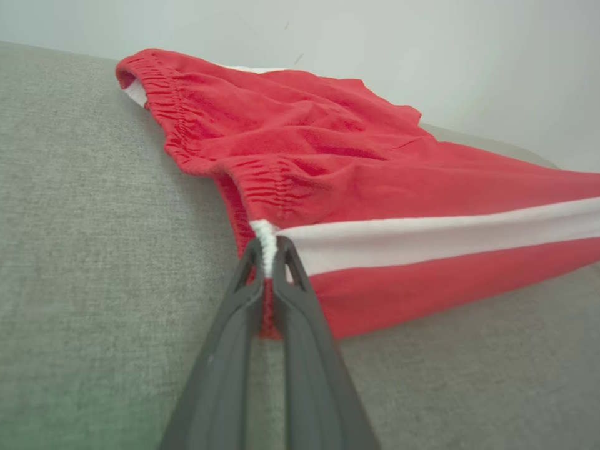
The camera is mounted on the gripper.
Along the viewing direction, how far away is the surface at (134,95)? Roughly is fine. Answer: 20 cm
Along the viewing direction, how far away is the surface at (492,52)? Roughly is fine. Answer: 61 cm
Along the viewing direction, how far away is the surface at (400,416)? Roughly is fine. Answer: 12 cm
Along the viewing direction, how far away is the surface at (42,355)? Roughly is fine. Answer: 8 cm
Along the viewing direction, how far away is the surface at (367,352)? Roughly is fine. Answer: 13 cm
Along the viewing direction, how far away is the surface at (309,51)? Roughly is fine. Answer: 50 cm
